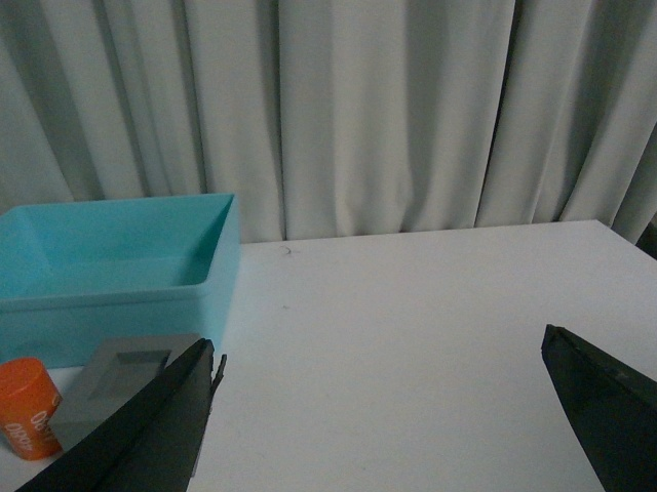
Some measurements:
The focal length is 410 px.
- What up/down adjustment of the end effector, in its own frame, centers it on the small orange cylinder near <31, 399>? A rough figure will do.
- It's 20 centimeters down in the gripper's frame.
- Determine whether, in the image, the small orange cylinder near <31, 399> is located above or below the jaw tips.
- In the image, the small orange cylinder near <31, 399> is below the jaw tips.
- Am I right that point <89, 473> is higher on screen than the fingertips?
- No.
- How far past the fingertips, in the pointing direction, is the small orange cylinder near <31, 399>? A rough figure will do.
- That'd be 15 centimeters.
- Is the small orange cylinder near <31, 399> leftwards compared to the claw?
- Yes.
